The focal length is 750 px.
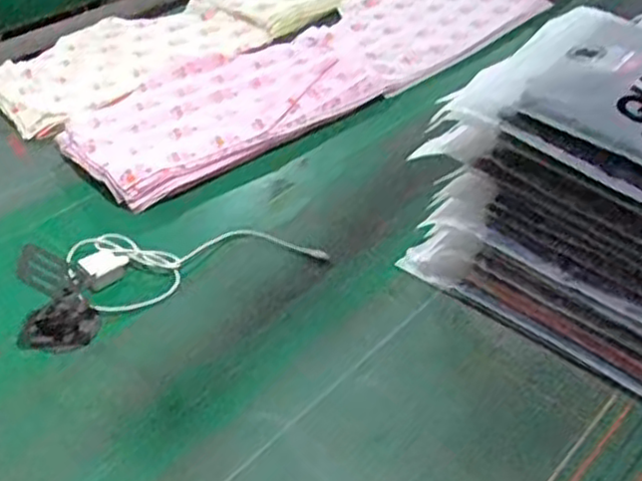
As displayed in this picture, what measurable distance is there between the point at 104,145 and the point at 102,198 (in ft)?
0.280

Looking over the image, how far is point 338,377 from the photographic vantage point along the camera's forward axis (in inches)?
31.37

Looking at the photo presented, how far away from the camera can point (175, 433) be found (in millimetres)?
741

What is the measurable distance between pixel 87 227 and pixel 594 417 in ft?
2.116

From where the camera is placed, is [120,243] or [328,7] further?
[328,7]

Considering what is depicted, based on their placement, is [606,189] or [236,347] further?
[236,347]

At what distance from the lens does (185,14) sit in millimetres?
1448

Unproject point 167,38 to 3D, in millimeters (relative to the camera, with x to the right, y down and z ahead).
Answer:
(-290, -383, 1407)

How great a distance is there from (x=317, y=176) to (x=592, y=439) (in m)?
0.495

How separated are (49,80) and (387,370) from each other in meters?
0.783

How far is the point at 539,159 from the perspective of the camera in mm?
730

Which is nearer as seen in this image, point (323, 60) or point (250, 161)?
point (250, 161)

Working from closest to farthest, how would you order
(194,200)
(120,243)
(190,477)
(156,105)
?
(190,477), (120,243), (194,200), (156,105)

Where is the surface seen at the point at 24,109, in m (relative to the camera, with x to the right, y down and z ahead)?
(-0.459, -0.204, 1.127)

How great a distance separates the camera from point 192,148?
104.8cm

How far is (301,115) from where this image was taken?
114.6 cm

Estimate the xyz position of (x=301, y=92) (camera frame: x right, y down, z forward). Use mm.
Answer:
(-31, -230, 1166)

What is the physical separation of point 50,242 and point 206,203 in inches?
8.60

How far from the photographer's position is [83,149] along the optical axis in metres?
1.031

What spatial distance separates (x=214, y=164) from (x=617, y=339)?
56.1 cm

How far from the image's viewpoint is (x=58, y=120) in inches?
43.46

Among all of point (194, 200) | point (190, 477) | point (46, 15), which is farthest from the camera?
point (46, 15)

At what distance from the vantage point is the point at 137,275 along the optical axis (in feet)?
2.878
